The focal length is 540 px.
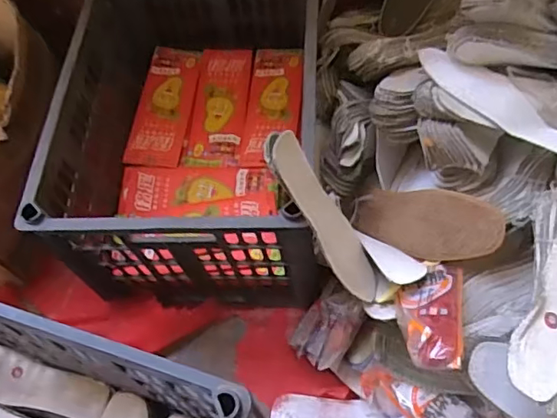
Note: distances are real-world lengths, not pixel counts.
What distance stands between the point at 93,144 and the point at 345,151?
368 millimetres

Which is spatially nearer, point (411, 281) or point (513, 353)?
point (513, 353)

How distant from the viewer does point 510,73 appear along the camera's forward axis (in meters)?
0.635

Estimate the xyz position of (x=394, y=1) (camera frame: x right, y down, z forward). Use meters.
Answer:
(0.194, -0.348, 0.910)

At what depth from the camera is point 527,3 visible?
0.629m

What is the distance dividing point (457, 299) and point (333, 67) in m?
0.361

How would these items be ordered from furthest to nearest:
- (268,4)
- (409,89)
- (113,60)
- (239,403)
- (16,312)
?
(268,4) > (113,60) > (409,89) > (16,312) > (239,403)

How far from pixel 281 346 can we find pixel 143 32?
0.577 metres

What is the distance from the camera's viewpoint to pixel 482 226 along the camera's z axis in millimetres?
584

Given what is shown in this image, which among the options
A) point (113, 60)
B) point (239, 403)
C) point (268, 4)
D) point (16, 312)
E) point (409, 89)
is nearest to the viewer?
point (239, 403)

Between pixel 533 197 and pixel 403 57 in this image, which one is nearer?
pixel 533 197

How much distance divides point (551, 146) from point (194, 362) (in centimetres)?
56.1

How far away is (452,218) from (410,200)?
0.196ft

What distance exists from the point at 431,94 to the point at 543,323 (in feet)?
0.898

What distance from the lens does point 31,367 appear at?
758 mm

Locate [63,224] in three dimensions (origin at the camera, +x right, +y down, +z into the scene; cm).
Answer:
(-24.5, 1.7, 61.9)

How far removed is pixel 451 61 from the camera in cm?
65.5

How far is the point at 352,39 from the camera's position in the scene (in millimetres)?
768

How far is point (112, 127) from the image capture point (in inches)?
33.05

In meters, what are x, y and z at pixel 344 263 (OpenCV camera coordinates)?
(0.073, 0.061, 0.609)

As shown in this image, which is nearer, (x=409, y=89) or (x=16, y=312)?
(x=16, y=312)

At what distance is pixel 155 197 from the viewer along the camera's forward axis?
2.774ft

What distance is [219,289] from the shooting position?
80.0cm
